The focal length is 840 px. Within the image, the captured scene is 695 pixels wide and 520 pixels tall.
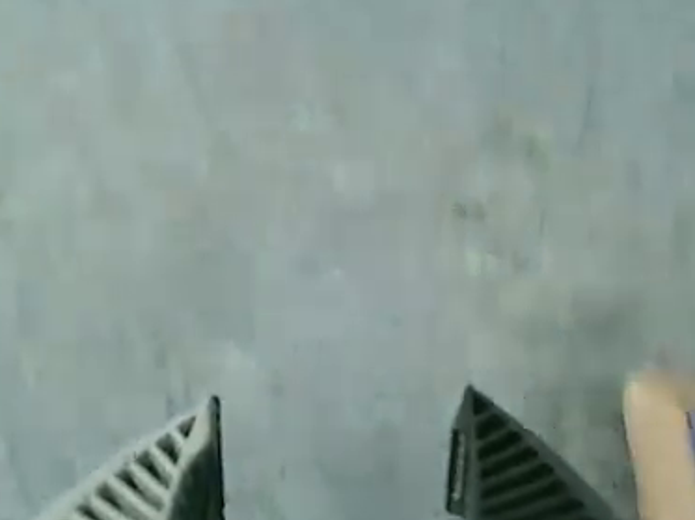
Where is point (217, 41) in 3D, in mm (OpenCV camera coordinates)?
(-37, -62, 239)

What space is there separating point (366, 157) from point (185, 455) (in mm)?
123

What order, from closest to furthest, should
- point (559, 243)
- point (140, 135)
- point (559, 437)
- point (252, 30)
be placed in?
point (559, 437) < point (559, 243) < point (140, 135) < point (252, 30)

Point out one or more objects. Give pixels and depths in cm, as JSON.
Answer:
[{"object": "tray", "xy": [660, 448], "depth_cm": 16.7}]

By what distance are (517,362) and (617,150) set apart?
0.217 ft

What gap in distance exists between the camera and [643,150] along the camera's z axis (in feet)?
0.707

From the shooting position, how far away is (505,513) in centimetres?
9.9

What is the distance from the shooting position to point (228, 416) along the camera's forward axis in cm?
18.0

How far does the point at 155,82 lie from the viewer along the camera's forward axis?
0.231m

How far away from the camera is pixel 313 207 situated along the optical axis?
208 millimetres

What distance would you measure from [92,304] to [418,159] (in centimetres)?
8.8

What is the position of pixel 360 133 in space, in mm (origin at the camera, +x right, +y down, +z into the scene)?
(3, -33, 221)

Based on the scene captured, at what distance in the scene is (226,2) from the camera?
0.247 metres

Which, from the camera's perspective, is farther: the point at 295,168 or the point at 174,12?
the point at 174,12

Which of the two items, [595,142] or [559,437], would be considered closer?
[559,437]

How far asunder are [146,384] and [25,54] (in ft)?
0.369

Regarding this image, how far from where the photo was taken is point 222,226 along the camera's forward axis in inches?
8.09

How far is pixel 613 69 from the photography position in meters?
0.230
